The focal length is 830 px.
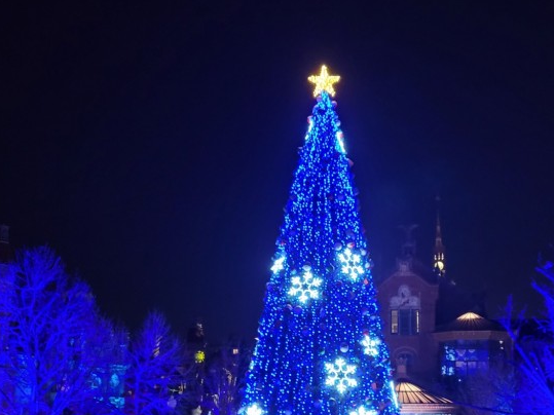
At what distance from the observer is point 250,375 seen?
20679 millimetres

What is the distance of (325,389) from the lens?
65.2 feet

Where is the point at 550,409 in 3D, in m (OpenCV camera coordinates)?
(5.39, 3.99, 15.91)

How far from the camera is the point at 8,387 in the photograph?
28.5 metres

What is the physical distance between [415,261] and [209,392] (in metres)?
23.5

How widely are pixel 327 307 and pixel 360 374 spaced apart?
71.4 inches

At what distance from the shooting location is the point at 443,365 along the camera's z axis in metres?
60.9

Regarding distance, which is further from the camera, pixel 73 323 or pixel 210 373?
pixel 210 373

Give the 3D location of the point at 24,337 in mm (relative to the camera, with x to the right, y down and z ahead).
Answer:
(-7893, 4108, 26894)

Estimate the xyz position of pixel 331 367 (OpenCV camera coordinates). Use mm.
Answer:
(1318, 3873, 20000)

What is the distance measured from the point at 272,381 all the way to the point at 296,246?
3.39m

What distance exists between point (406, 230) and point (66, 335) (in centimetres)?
4261

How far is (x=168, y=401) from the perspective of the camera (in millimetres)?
35583

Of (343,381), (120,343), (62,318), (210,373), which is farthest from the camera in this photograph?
(210,373)

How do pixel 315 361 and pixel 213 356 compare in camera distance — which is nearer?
pixel 315 361

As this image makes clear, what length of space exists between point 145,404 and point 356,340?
16.6m

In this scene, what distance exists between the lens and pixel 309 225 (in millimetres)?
20954

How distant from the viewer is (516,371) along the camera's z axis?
38.8 meters

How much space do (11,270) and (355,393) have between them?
15.7m

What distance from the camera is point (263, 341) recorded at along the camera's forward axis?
20.8m

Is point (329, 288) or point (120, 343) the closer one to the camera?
point (329, 288)

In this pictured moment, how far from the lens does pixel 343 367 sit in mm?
20003

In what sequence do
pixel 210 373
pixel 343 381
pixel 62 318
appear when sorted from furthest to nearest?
pixel 210 373 → pixel 62 318 → pixel 343 381
